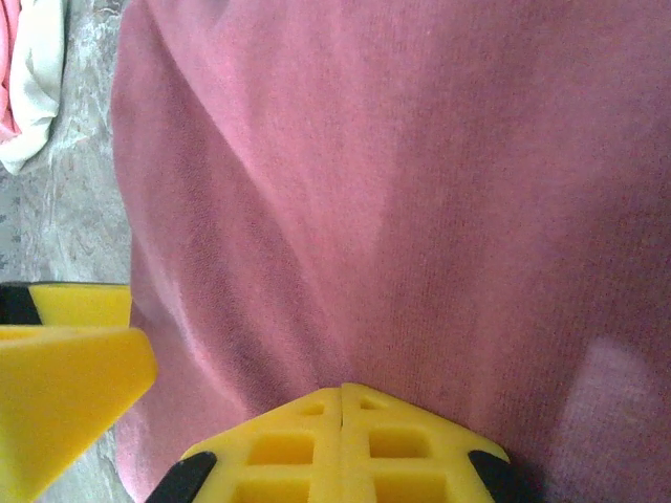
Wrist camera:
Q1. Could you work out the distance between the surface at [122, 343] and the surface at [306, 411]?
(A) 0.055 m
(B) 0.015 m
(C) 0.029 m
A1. (A) 0.055 m

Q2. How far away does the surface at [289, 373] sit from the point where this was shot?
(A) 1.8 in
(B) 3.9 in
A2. (B) 3.9 in

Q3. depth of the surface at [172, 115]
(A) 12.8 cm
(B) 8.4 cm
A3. (A) 12.8 cm

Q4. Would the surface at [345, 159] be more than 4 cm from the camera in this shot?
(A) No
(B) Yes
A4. (B) Yes

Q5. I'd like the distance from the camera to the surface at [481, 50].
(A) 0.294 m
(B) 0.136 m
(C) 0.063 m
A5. (C) 0.063 m

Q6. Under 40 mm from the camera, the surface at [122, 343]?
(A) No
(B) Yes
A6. (A) No

